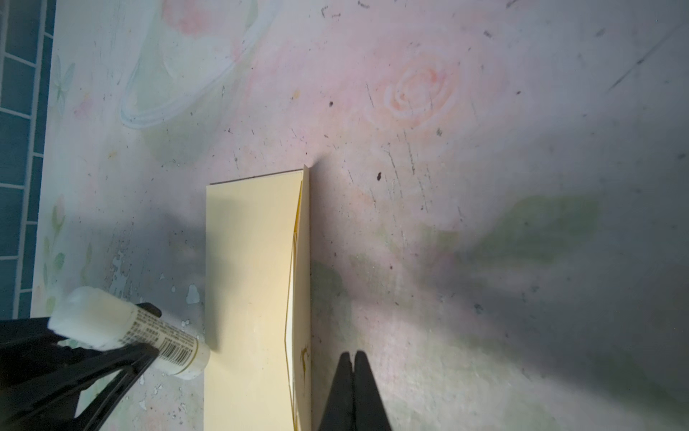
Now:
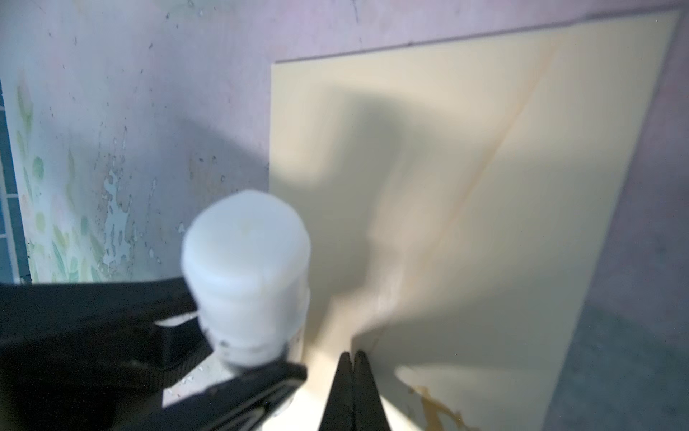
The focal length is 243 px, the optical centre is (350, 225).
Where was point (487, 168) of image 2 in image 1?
[279, 218]
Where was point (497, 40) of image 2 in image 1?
[275, 175]
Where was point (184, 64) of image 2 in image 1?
[169, 187]
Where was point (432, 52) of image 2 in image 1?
[260, 180]
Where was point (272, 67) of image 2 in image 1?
[207, 187]
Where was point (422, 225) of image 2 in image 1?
[264, 244]
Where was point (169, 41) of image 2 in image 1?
[162, 177]
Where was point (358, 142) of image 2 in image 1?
[241, 214]
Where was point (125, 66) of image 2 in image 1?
[136, 190]
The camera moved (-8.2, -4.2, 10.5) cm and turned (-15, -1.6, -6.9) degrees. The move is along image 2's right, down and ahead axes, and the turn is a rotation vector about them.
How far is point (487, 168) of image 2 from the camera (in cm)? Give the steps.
Same point in image 1: (279, 218)
Lens distortion: small
Without the rotation = (279, 218) rotated by (15, 1.6, 6.9) degrees = (288, 144)
Disparity in x = 288 - 487 = -199 px
Pixels from centre = 288 - 350 = -62 px
Depth = (focal length * move right - pixels from centre * move ahead) / disparity = (243 * (-8.2) - (-62) * 10.5) / (-199) = (-1992.6 - (-651)) / (-199) = -1341.6 / (-199) = 6.7 cm
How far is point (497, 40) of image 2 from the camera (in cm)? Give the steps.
Same point in image 1: (275, 175)
Lens distortion: small, but non-square pixels can throw off triangulation
Depth ≈ 6.3 cm
